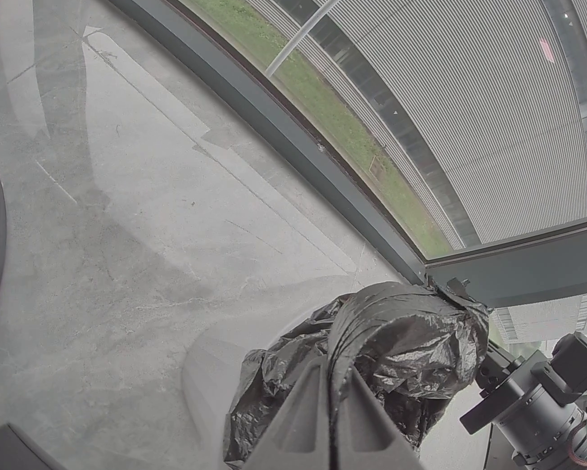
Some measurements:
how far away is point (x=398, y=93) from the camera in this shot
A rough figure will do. approximately 15 inches
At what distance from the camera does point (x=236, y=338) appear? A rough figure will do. approximately 14 inches
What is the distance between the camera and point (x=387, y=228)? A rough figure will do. approximately 23 inches
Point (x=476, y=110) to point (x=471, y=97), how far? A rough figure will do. approximately 1 inch
